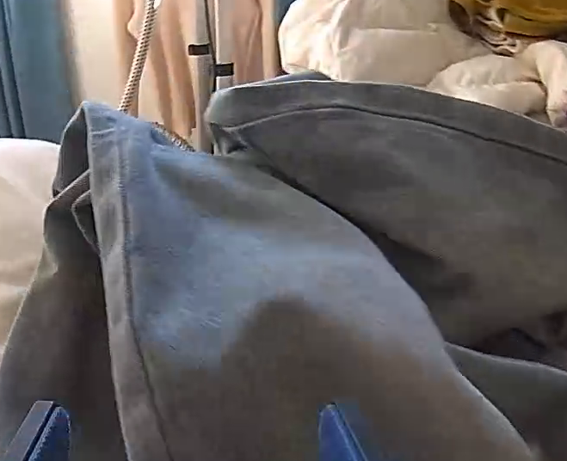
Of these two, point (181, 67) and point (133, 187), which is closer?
point (133, 187)

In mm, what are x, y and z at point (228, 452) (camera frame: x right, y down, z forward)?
(-13, 59, 132)

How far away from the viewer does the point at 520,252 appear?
21.3 centimetres

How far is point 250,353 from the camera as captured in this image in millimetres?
145

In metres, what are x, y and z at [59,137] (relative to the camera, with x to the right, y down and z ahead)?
(-0.667, -0.294, 1.481)

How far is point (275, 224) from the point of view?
197 mm

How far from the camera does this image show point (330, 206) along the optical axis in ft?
0.740

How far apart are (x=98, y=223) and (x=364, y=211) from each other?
10.7 centimetres

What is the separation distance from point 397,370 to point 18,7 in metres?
1.470

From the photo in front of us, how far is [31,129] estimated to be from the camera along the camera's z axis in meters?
1.415

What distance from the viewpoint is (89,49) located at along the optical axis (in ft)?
4.473

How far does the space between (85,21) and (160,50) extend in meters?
0.295

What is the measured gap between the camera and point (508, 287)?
0.680 feet

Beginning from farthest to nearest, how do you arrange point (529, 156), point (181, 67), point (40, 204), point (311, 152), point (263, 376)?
point (181, 67)
point (40, 204)
point (529, 156)
point (311, 152)
point (263, 376)

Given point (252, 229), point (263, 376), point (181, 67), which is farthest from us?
point (181, 67)

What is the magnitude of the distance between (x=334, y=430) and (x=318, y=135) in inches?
5.75

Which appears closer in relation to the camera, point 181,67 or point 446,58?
point 446,58

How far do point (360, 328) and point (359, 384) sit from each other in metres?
0.017

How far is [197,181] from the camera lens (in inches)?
8.29

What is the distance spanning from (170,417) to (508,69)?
2.688ft

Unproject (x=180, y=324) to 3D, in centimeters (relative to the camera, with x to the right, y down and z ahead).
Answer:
(-3.0, 2.7, 15.0)

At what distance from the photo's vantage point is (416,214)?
211mm

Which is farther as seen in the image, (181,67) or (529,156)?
(181,67)
